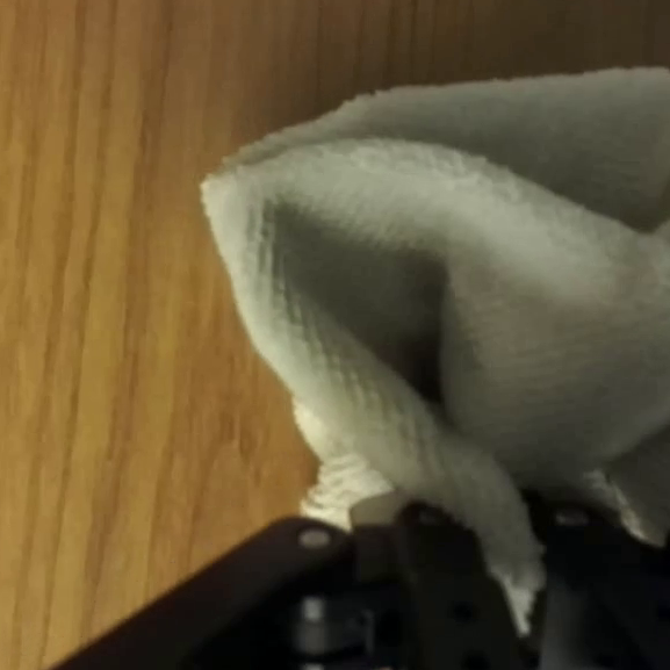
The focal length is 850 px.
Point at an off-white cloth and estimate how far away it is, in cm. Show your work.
Pixel: (511, 348)
Edges: (482, 83), (624, 507)
Size in pixels = sqrt((624 - 482)^2 + (507 - 83)^2) = 447 px
Actual size ≈ 7.6 cm
Distance from the camera = focal length * actual size / size in pixels = 850 * 7.6 / 447 = 14.5 cm
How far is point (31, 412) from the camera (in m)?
0.179
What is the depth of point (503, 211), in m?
0.128
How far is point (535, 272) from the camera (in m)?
0.130
